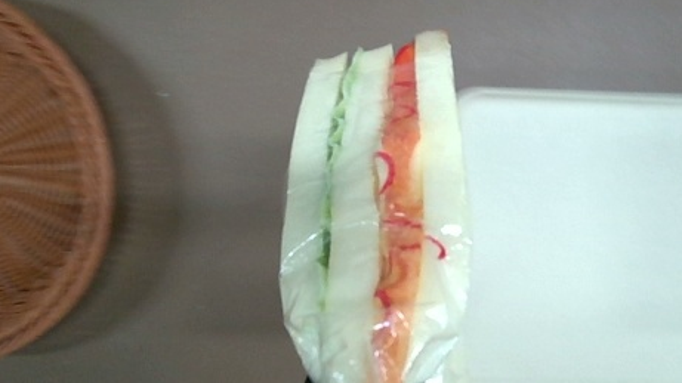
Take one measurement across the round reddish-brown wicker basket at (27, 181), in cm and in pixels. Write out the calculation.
True span ≈ 23.9 cm
Opposite edges: (27, 18), (27, 343)
Span in pixels = 343 - 18 = 325 px
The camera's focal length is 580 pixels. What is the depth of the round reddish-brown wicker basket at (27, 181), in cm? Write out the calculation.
Depth = focal length · true span / span in pixels = 580 · 23.9 / 325 = 42.7 cm
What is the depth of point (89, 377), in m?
0.491
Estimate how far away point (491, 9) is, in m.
0.461
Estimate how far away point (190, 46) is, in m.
0.462
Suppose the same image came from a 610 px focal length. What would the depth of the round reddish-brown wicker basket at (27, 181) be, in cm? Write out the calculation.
Depth = focal length · true span / span in pixels = 610 · 23.9 / 325 = 44.9 cm
